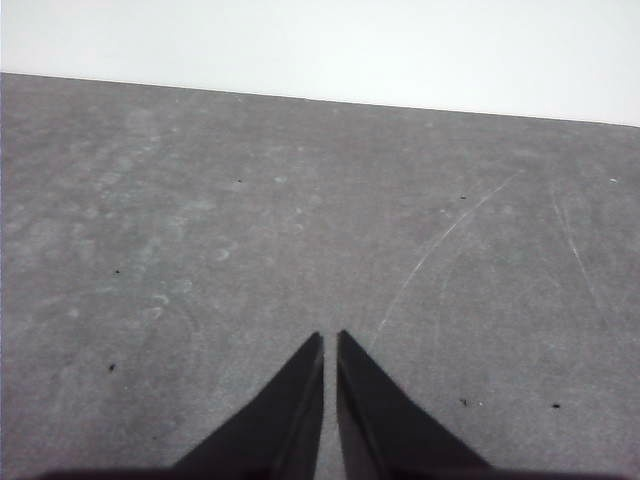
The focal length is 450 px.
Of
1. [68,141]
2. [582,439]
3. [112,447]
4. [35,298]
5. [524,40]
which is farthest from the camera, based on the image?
[524,40]

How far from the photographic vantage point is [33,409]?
0.227m

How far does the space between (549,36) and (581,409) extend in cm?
56.4

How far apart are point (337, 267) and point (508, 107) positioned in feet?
1.620

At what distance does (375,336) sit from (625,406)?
5.83 inches

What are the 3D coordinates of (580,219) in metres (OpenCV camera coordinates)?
(0.249, -0.019, 0.447)

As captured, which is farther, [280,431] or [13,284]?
[13,284]

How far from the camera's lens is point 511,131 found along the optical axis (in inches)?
25.69

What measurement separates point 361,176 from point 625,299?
0.866 feet

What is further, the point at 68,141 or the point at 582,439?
the point at 68,141

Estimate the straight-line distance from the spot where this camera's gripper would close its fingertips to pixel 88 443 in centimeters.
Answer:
16.2

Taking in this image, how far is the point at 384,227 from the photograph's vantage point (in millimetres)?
404

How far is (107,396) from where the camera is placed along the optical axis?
0.238 m

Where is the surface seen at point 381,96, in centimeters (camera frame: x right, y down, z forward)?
(8.2, -21.8, 69.1)

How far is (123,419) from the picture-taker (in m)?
0.228

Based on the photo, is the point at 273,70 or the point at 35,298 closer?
the point at 35,298

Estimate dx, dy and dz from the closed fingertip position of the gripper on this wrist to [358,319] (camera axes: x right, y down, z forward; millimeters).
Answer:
(20, 25, 180)

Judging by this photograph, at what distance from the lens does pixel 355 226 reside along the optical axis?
402 mm

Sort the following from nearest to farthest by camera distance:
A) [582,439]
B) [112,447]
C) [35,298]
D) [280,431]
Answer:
[280,431], [112,447], [582,439], [35,298]

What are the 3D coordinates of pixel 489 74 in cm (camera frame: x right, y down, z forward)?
(23.8, -24.2, 66.8)

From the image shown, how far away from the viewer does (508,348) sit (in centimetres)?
29.1

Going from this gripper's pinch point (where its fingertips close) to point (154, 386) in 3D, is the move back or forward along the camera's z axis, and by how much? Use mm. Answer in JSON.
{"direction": "forward", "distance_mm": 122}

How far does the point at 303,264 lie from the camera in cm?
34.8

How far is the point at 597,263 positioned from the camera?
1.256 feet

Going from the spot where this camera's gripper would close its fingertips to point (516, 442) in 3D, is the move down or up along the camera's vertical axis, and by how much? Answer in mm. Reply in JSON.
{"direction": "down", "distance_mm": 77}

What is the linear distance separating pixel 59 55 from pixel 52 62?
17mm

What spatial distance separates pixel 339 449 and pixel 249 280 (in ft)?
0.463
